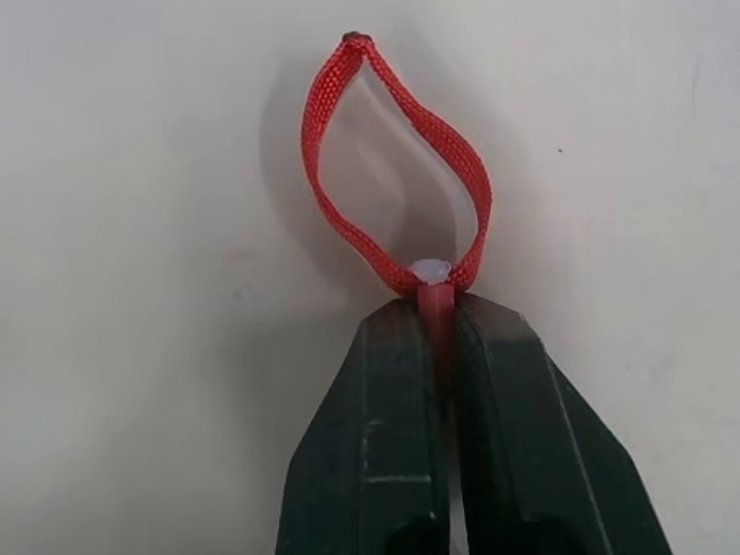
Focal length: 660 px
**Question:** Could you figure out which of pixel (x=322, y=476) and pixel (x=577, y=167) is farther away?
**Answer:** pixel (x=577, y=167)

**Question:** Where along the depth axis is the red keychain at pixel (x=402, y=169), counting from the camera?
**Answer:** approx. 11.0 cm

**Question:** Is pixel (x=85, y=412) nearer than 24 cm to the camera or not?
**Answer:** yes

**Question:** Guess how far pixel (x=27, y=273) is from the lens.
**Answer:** approx. 11.0 cm

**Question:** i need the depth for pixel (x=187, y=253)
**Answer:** approx. 10.9 cm

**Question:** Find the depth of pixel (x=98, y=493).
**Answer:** approx. 9.6 cm

